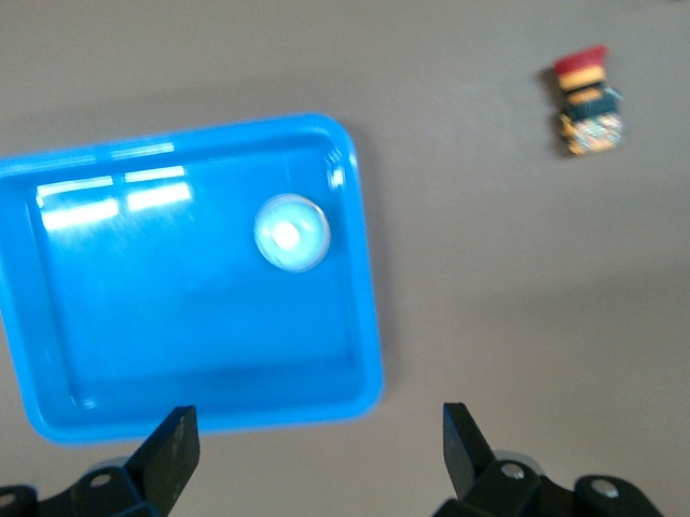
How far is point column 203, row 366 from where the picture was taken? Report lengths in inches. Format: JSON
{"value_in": 15.6}

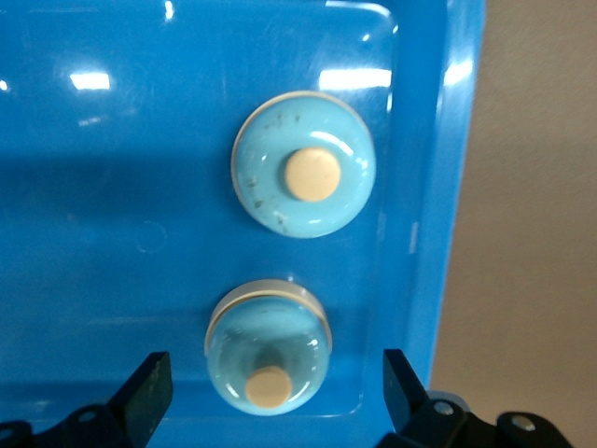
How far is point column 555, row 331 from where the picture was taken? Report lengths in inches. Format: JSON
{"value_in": 8.1}

